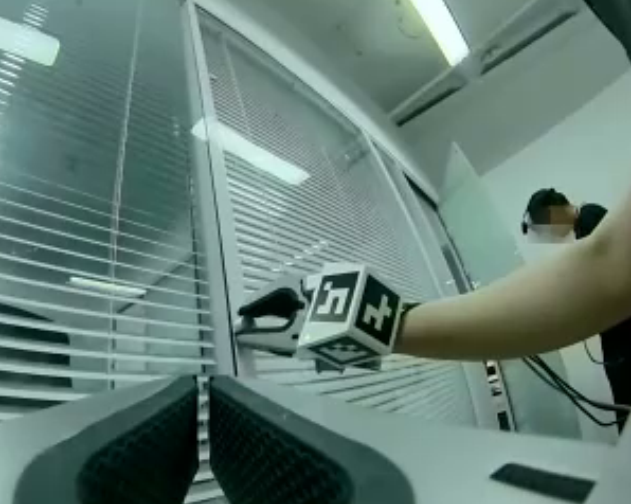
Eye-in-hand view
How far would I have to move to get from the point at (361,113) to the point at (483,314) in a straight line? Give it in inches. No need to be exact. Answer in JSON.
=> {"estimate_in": 78}
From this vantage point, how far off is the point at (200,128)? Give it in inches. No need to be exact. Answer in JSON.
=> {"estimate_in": 23}
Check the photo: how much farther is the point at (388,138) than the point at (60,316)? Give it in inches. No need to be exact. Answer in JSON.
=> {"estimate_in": 84}
